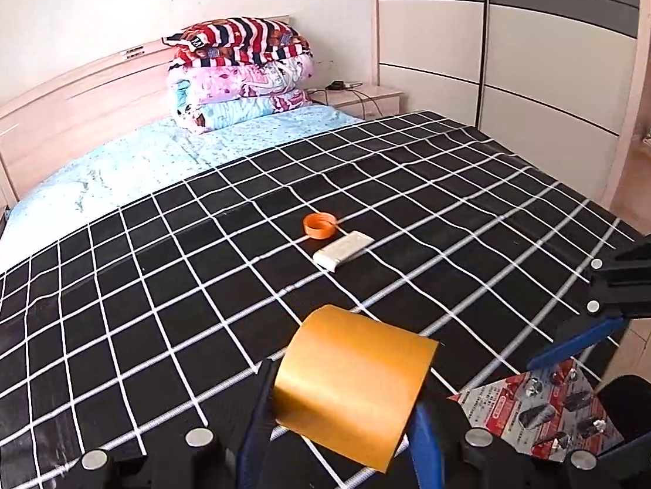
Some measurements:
A straight line from the yellow tape roll at [349, 380] to the black checked bedspread at [141, 322] would be 246 mm long.
Of the orange cap at [320, 224] and the yellow tape roll at [349, 380], the one in front from the camera's view is the yellow tape roll.
